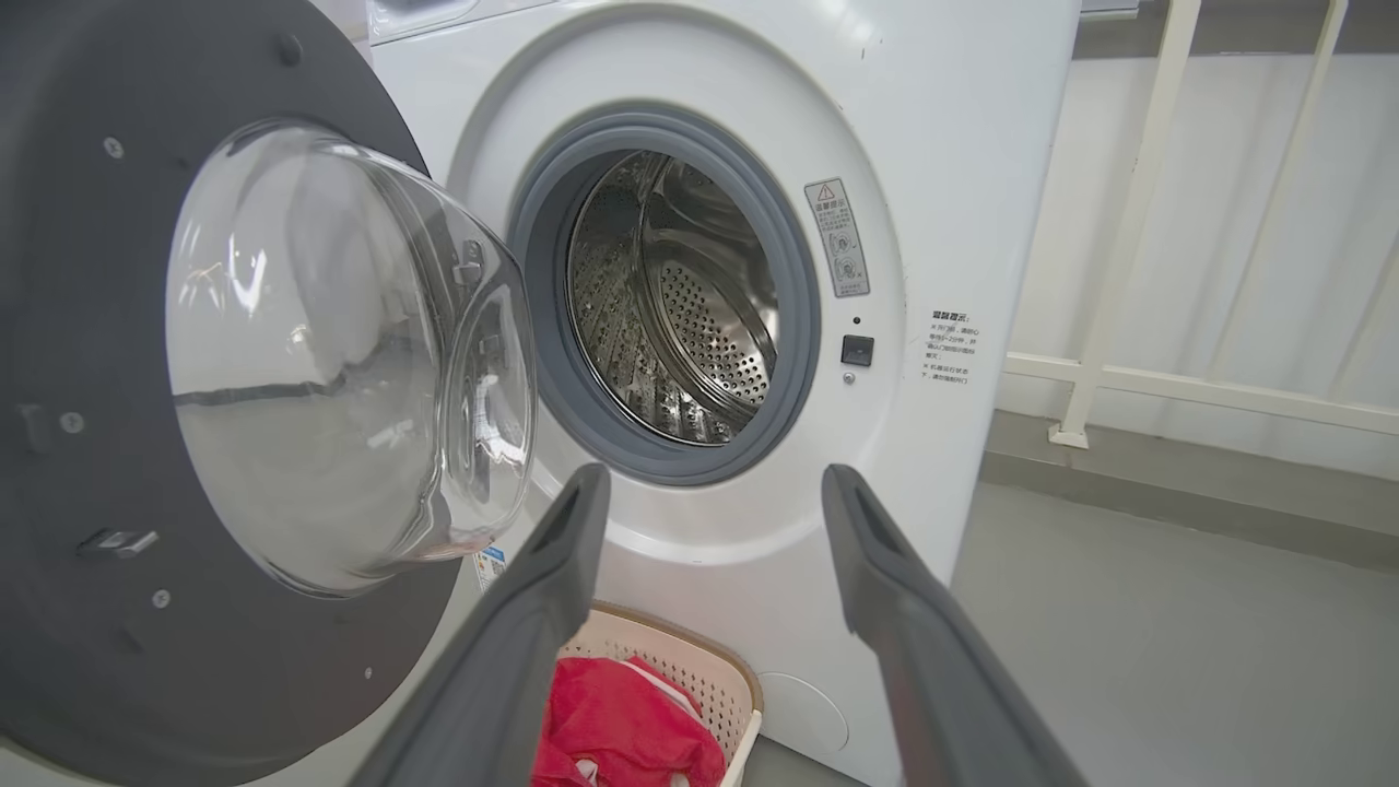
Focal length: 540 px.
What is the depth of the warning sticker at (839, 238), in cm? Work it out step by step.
Actual size ≈ 8.2 cm
Edge pixels: (822, 181), (856, 295)
Size in the image = √((856 − 822)² + (295 − 181)²) = 119 px
Depth = focal length × actual size / size in the image = 540 × 8.2 / 119 = 37.2 cm
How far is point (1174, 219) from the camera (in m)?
0.92
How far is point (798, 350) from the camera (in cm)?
41.3
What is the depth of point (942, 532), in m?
0.39
